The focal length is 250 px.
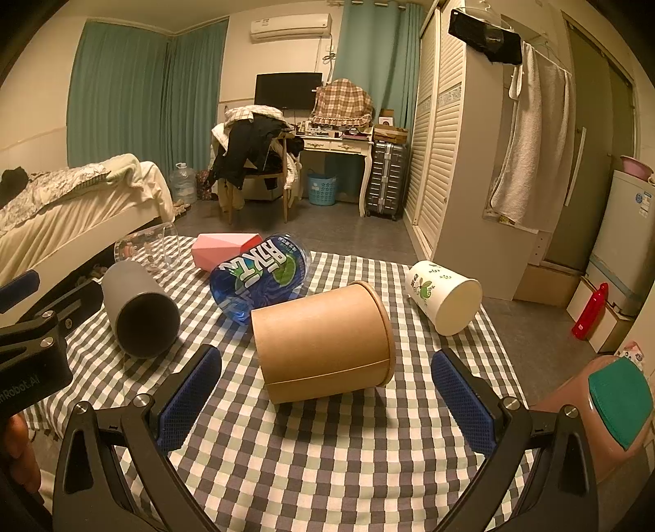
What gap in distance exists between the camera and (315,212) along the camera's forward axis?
89.25 inches

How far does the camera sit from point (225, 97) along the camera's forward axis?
2285 millimetres

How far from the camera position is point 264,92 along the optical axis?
215.1cm

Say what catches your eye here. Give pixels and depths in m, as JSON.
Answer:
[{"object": "blue bottle", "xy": [260, 274], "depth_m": 0.227}, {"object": "brown paper cup", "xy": [324, 340], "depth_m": 0.152}, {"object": "white printed cup", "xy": [444, 297], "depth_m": 0.232}]

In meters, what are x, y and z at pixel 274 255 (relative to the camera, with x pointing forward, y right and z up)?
(0.256, -0.054, 0.020)

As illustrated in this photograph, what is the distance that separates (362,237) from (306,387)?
5.776 feet

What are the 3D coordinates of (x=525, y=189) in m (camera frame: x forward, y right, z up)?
(0.863, 0.923, 0.400)

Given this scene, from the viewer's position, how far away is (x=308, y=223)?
6.652ft

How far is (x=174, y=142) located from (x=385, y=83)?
2.771m

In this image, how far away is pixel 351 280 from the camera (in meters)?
0.344

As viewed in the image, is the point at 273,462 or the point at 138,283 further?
the point at 138,283

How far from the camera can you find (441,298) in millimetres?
234

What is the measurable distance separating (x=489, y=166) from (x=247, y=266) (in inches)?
46.47

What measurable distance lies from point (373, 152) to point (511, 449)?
7.502 feet

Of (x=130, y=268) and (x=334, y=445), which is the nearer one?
(x=334, y=445)

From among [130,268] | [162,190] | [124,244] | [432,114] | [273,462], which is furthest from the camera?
[432,114]

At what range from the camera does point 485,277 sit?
46.74 inches

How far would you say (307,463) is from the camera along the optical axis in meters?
0.135
